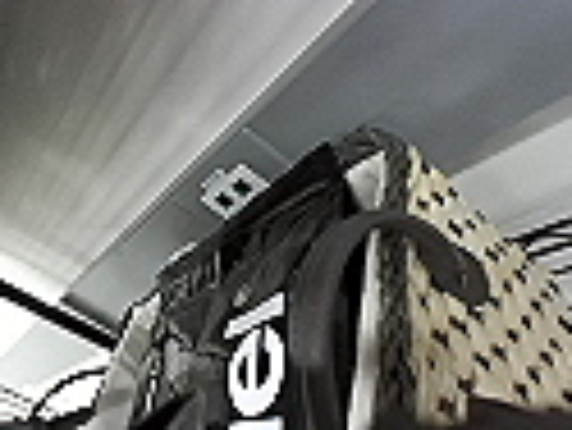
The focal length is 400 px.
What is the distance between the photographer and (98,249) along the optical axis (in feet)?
1.886

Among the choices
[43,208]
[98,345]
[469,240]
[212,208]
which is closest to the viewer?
[469,240]

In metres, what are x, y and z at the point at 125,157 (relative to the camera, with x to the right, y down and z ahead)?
(-0.174, -0.062, 0.425)

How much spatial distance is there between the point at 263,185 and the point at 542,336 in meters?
0.220

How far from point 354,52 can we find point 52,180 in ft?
1.352

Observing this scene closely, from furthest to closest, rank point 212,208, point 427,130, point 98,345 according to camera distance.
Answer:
point 98,345 > point 212,208 > point 427,130

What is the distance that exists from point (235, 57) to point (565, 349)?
289 mm

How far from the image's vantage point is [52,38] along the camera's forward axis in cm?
34.0

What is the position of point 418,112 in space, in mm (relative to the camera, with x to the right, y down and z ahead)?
(91, -71, 281)

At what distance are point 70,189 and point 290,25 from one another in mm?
363

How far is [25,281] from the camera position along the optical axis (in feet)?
2.324

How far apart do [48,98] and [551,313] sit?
46.0 cm

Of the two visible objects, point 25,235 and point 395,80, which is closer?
point 395,80

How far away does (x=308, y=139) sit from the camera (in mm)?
309

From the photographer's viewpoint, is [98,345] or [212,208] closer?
[212,208]

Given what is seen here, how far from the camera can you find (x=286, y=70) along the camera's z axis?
0.300 metres

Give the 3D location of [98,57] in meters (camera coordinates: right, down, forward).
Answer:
(-0.165, -0.139, 0.342)

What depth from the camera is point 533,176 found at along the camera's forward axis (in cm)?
34.7

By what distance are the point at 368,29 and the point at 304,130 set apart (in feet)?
0.270

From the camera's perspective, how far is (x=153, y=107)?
0.367m

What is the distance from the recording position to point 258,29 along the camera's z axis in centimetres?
28.6

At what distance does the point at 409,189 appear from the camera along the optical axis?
207mm
